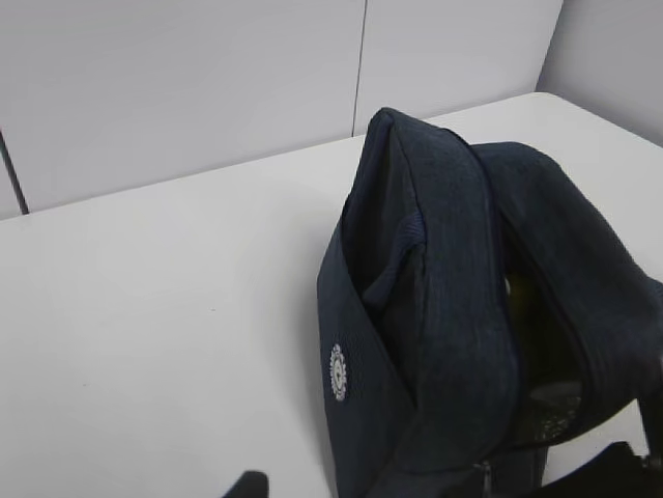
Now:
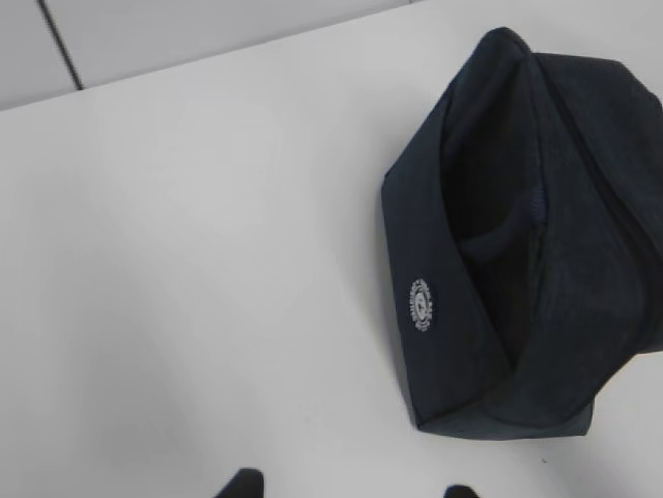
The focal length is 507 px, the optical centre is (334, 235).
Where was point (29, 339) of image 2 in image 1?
out of view
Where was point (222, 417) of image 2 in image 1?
out of view
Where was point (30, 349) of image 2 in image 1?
out of view
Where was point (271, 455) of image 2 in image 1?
out of view
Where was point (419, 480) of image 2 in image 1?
out of view
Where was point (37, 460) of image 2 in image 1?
out of view
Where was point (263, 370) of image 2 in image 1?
out of view
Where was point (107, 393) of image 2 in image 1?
out of view
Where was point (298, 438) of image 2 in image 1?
out of view
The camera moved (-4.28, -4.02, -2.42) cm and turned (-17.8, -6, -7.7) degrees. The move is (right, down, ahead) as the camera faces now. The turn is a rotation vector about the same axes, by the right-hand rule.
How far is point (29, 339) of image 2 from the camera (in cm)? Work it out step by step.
Same point in image 1: out of view, so can't triangulate
Depth by eye ≈ 37.7 cm
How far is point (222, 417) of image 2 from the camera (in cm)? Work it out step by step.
Same point in image 1: out of view, so can't triangulate
Depth by eye ≈ 36.3 cm
